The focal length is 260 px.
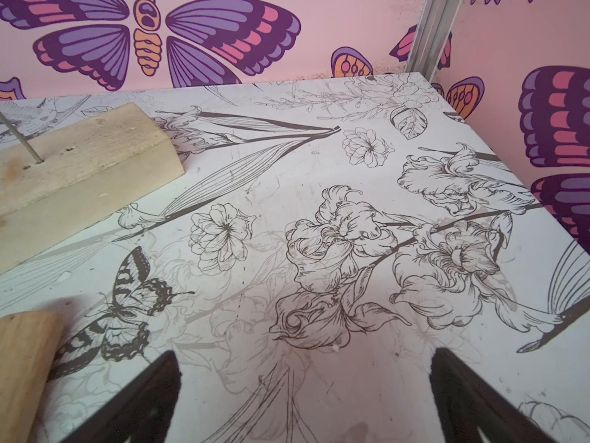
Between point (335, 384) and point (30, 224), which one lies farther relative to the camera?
point (30, 224)

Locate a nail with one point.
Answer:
(14, 131)

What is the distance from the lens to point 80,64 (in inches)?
14.14

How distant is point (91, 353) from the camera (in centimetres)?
16.8

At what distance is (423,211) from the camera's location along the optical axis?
0.229 m

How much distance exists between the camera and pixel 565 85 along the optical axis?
0.757 ft

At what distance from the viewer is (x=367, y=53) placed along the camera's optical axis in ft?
1.318

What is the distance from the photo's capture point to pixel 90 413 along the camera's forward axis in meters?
0.150

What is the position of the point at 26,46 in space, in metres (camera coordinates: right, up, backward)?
(-0.340, 0.207, -0.338)

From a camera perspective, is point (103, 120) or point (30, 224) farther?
point (103, 120)

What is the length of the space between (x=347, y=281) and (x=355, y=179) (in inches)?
4.14

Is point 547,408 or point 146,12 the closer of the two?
point 547,408

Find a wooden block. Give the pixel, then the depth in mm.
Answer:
(44, 184), 202 mm

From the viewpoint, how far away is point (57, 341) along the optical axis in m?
0.164

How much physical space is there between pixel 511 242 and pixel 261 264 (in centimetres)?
20.9

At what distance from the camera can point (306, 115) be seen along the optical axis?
0.322 meters

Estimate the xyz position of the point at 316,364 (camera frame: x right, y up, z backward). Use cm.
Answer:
(1.4, -8.2, -16.0)

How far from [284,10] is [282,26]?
18 millimetres

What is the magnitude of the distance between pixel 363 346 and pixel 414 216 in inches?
4.64
